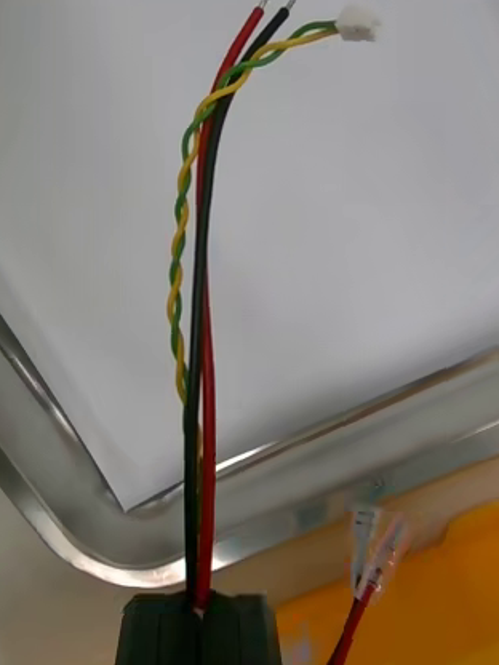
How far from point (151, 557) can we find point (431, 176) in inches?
6.41

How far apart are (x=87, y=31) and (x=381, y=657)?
0.720 ft

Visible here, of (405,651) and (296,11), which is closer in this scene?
(296,11)

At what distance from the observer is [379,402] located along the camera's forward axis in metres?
0.23

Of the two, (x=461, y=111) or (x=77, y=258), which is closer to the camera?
(x=461, y=111)

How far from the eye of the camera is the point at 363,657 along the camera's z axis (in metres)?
0.21

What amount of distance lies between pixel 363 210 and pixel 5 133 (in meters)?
0.12

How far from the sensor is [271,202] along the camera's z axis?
0.20 metres

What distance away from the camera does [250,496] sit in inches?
8.99

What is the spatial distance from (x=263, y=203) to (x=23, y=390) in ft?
0.37

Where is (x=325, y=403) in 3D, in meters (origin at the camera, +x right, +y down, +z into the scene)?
(0.027, 0.025, 0.230)

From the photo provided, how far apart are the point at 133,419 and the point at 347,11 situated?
0.16 meters

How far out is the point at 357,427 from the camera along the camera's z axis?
0.737 ft

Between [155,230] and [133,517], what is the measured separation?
11.1 centimetres

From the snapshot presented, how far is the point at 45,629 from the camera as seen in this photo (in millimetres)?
286

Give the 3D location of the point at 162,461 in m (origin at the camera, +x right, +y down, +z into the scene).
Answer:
(-0.034, 0.049, 0.244)

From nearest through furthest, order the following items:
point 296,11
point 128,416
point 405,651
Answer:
point 296,11, point 405,651, point 128,416

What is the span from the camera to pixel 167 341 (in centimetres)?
22.5

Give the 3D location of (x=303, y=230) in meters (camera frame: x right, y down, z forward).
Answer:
(0.017, -0.033, 0.207)

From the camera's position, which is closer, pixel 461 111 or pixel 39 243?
pixel 461 111

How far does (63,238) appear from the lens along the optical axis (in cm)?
21.4

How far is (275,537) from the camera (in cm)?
21.8

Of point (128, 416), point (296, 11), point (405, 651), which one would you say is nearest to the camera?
point (296, 11)
